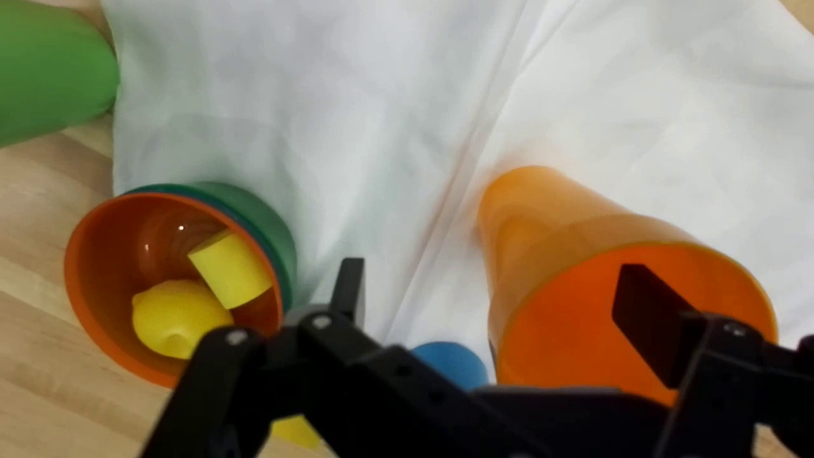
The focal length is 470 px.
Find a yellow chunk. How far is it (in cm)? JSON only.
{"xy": [231, 270], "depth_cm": 24.5}
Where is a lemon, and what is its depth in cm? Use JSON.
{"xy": [181, 319], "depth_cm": 25.8}
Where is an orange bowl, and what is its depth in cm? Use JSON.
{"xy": [118, 249], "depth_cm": 27.6}
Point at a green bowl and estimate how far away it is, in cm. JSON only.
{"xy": [271, 232], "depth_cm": 26.0}
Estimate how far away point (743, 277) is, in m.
0.140
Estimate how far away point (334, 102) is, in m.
0.262
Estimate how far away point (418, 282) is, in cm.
30.2
